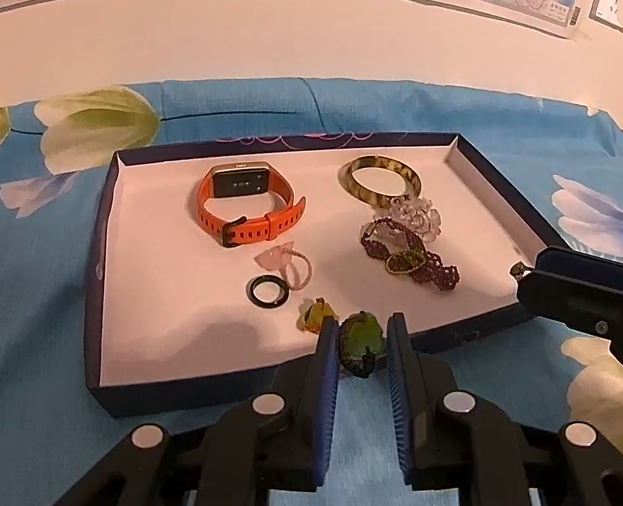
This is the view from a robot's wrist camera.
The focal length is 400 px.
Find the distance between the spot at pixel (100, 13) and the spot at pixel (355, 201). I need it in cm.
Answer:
The spot at pixel (100, 13) and the spot at pixel (355, 201) are 27.8 centimeters apart.
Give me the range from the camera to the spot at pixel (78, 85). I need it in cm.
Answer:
The spot at pixel (78, 85) lies at roughly 30.1 centimeters from the camera.
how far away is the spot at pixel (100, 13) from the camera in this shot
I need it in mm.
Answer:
Measured from the camera, the spot at pixel (100, 13) is 264 millimeters away.
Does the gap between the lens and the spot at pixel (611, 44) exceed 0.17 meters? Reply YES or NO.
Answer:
YES
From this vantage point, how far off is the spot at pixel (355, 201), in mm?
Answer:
The spot at pixel (355, 201) has a depth from the camera of 297 millimeters.
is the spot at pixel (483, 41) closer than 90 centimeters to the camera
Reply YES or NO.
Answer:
YES
